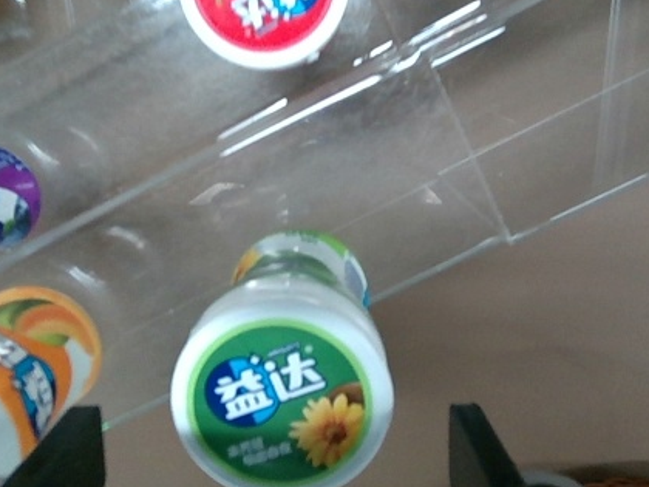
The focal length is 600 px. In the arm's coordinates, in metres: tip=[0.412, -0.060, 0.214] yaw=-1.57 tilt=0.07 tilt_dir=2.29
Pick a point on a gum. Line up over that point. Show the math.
Gum: at (283, 393)
Spot straight below the gripper: (281, 411)
Error right in the picture ≈ 0.002 m
Error up in the picture ≈ 0.009 m
Picture right, in the arm's axes = (cos(yaw), sin(yaw)) = (cos(-1.57), sin(-1.57)) = (0.001, -1.000)
Picture up, in the arm's axes = (-sin(yaw), cos(yaw)) = (1.000, 0.001)
Move = error right * picture right + error up * picture up = 0.002 * (0.001, -1.000) + 0.009 * (1.000, 0.001) = (0.009, -0.002) m
Goal = tip + move = (0.412, -0.060) + (0.009, -0.002) = (0.421, -0.062) m
Length of the move = sqrt(0.009^2 + (-0.002)^2) = 0.009 m
Lined up to begin with (within 0.02 m)? 0.009 < 0.02, so yes
